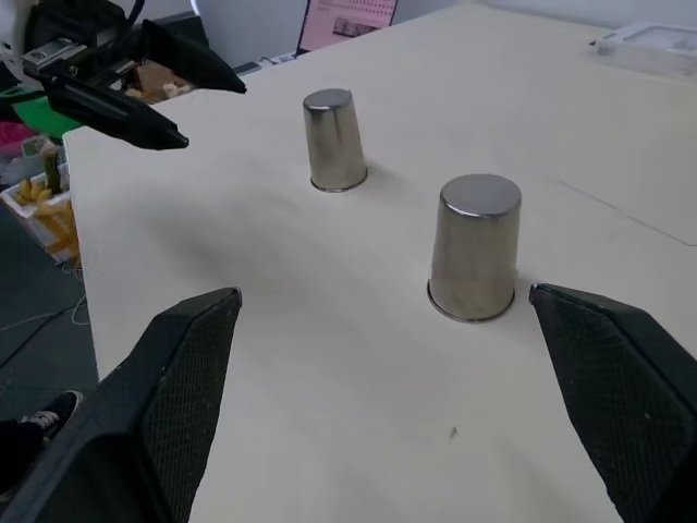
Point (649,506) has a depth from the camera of 2.5 inches.
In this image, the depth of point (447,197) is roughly 9.6 inches.
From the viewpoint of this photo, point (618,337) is 2.8 inches away.
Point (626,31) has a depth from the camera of 22.5 inches.
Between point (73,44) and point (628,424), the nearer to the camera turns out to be point (628,424).
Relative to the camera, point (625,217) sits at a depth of 12.7 inches.
